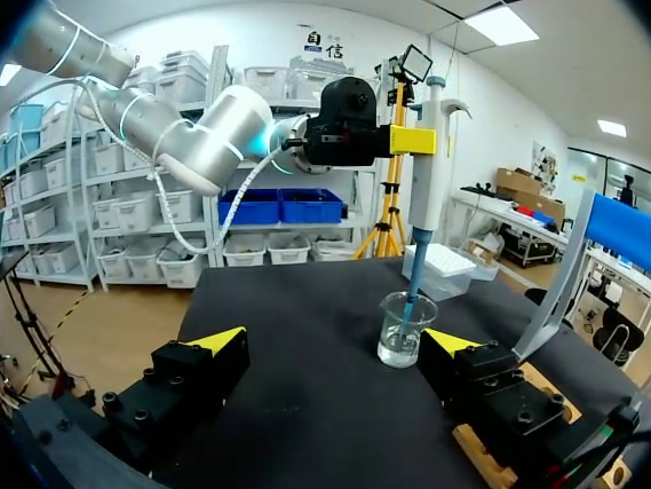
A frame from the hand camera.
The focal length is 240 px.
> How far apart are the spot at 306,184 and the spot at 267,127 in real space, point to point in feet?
5.9 feet
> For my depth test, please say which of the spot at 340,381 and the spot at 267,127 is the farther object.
The spot at 267,127
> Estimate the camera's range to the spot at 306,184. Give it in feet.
6.9 feet
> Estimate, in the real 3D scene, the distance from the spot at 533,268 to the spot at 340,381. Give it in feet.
11.4 feet
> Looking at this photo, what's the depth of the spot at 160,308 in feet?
4.6 feet
